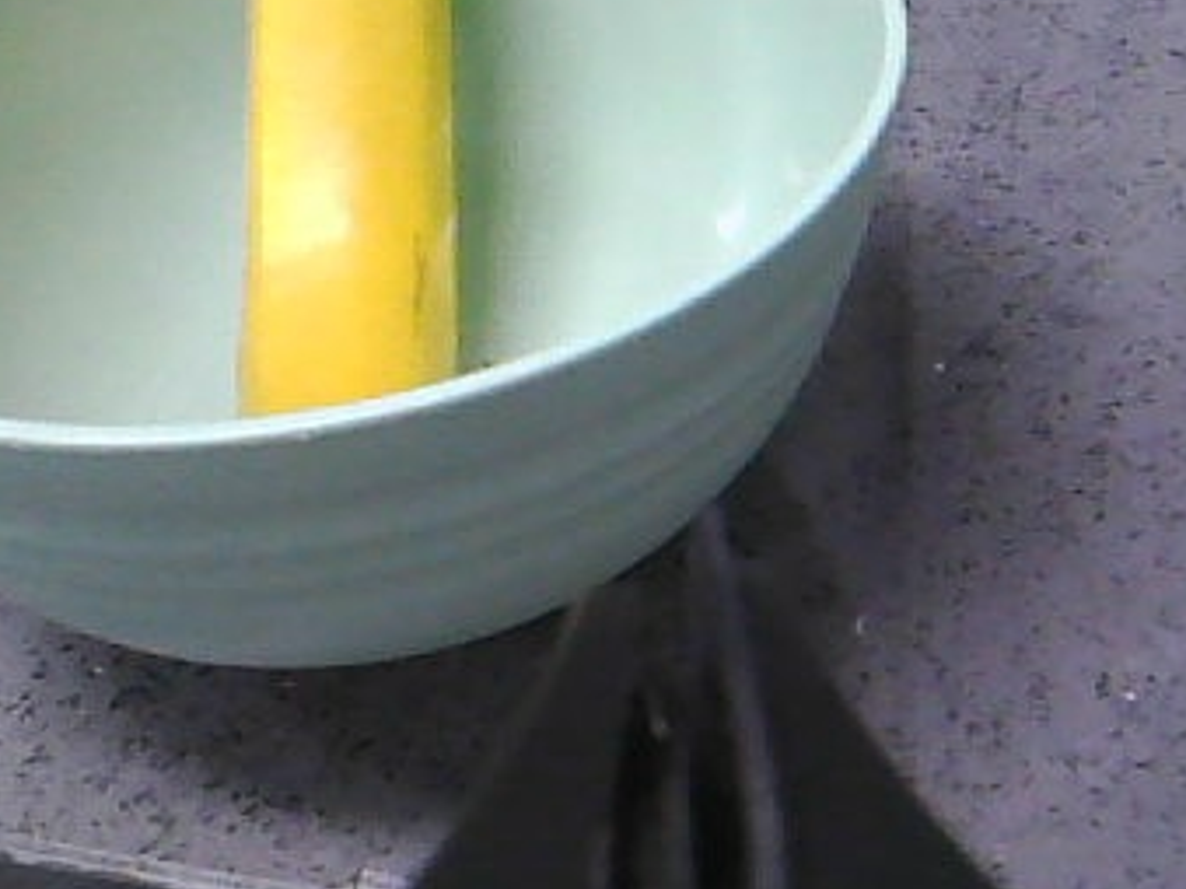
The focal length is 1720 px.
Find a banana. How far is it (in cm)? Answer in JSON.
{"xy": [355, 208], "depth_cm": 31.5}
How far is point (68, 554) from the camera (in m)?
0.24
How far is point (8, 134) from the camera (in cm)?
35.3
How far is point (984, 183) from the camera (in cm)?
41.4
